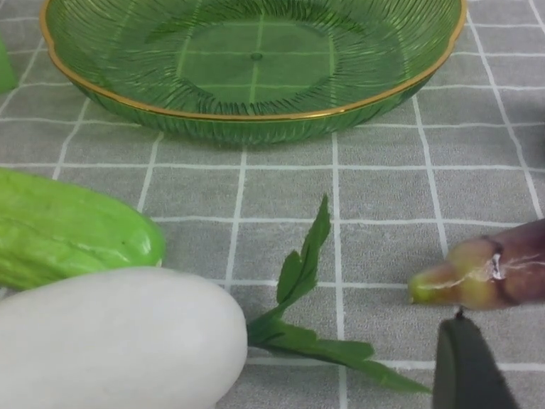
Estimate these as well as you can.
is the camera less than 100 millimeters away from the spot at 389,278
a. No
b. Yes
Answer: a
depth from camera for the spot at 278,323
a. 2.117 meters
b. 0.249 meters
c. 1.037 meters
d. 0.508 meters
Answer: b
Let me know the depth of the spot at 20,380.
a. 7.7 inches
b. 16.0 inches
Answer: a
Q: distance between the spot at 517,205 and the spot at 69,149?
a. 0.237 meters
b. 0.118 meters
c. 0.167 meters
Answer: a
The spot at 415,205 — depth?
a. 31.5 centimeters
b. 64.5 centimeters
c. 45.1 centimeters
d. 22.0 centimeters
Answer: a
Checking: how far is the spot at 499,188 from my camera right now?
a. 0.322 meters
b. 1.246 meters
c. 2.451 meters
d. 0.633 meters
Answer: a
